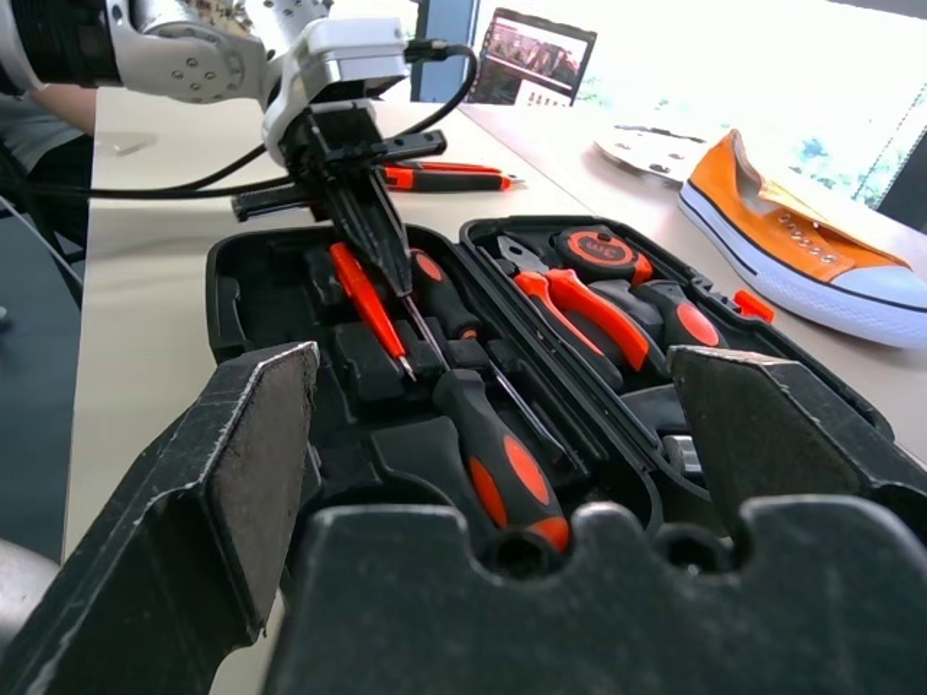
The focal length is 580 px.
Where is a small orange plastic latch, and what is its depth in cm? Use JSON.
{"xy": [751, 304], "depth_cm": 35.7}
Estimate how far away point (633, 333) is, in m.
0.305
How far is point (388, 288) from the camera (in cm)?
30.1
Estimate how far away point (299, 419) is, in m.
0.092
